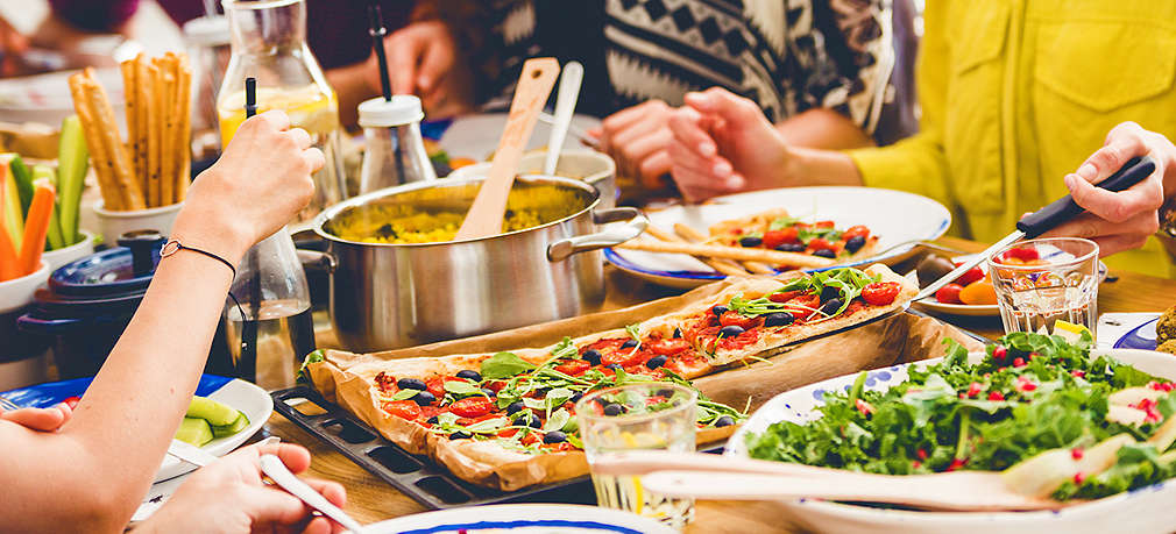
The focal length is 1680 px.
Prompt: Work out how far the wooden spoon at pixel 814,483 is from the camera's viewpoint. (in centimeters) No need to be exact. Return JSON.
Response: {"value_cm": 85}

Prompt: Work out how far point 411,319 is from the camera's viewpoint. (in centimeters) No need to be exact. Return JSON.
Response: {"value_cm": 122}

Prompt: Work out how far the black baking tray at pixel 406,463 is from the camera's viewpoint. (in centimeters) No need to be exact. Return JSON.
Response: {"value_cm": 104}

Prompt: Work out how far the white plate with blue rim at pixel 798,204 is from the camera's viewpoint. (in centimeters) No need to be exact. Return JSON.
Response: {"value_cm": 157}

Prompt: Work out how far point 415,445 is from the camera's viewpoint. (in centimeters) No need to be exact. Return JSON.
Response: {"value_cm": 103}

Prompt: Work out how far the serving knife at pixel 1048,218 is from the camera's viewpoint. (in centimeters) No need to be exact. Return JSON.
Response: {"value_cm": 120}

